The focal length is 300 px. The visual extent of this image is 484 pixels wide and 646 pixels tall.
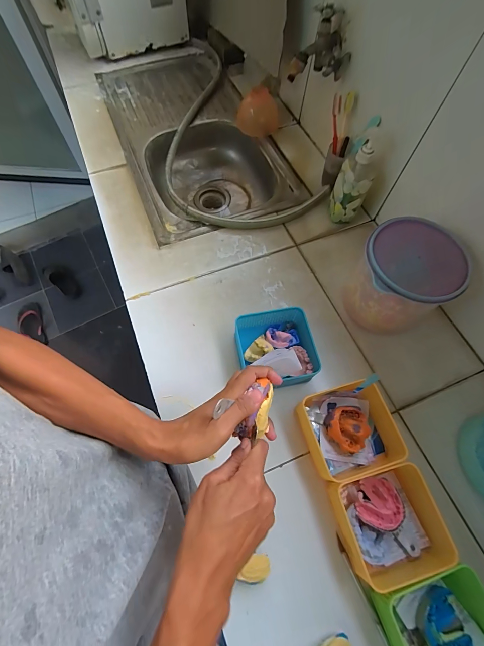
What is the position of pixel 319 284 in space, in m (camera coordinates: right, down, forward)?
(0.168, -0.084, 0.655)

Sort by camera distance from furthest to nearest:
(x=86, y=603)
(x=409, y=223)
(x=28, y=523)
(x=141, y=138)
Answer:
1. (x=141, y=138)
2. (x=409, y=223)
3. (x=86, y=603)
4. (x=28, y=523)

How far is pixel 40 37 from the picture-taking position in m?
1.068

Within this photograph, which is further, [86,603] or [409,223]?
[409,223]

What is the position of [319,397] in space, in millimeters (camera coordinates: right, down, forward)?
(131, 127, 511)

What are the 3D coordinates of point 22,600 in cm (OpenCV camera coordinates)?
(-12.7, 16.0, 16.7)

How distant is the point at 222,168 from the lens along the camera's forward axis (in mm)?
940

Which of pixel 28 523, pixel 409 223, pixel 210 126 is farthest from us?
pixel 210 126

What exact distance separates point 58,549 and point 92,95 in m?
1.159

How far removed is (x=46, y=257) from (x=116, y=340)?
70.0 cm

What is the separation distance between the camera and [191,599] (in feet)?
0.758

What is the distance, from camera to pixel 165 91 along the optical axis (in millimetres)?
899

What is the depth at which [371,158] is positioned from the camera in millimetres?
601

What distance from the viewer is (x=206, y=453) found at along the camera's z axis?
0.295 metres

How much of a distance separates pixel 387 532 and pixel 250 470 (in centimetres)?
31.0

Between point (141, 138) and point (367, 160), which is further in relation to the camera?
point (141, 138)

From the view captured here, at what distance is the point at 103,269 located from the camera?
61.24 inches

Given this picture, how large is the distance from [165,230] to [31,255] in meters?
1.397

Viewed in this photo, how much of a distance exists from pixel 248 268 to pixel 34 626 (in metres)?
0.590

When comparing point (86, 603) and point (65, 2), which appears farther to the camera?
point (65, 2)

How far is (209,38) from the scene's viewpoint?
3.045 feet

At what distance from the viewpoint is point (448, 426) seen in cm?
53.4

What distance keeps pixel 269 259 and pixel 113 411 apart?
18.77 inches
